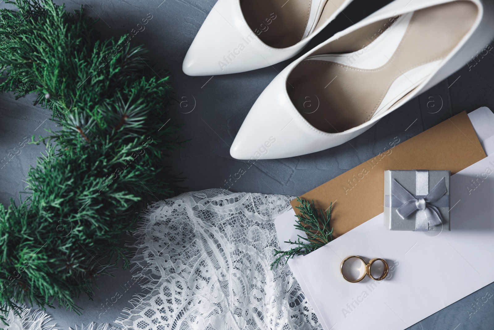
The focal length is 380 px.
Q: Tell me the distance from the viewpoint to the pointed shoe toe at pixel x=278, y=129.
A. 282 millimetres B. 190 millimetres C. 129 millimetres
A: A. 282 millimetres
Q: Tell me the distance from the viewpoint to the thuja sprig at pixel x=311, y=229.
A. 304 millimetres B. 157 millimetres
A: A. 304 millimetres
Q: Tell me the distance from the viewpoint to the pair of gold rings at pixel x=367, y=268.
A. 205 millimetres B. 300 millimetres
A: B. 300 millimetres
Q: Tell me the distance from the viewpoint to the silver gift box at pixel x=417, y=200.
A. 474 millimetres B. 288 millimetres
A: B. 288 millimetres
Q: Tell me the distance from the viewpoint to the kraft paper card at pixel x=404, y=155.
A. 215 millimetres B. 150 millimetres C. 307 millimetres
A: C. 307 millimetres
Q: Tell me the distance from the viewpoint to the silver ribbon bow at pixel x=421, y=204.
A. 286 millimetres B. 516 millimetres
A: A. 286 millimetres
